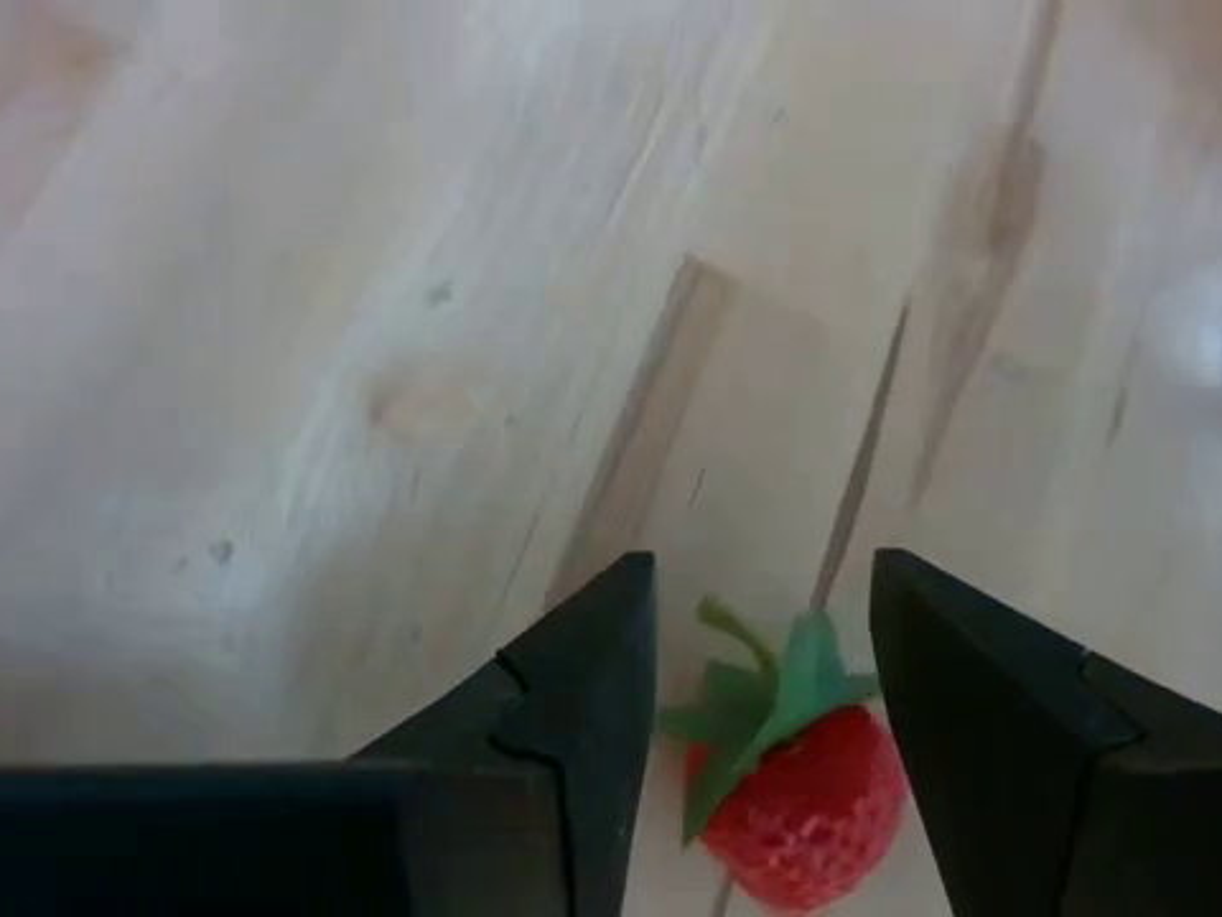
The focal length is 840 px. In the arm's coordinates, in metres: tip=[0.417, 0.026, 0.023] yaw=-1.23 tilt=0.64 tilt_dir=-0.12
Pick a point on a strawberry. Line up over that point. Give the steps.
Strawberry: pixel (803, 788)
Going straight down, the gripper lands at: (705, 601)
Gap right in the image: about 0.007 m
Gap up in the image: about -0.026 m
Image right, in the arm's axes = (cos(yaw), sin(yaw)) = (cos(-1.23), sin(-1.23)) = (0.334, -0.942)
Image up, in the arm's axes = (-sin(yaw), cos(yaw)) = (0.942, 0.334)
Move = gap right * image right + gap up * image up = 0.007 * (0.334, -0.942) + (-0.026) * (0.942, 0.334) = (-0.022, -0.015) m
Goal = tip + move = (0.417, 0.026) + (-0.022, -0.015) = (0.395, 0.011) m
Distance to move = sqrt((-0.022)^2 + (-0.015)^2) = 0.027 m
Lined up already (within 0.02 m)? 0.027 >= 0.02, so no
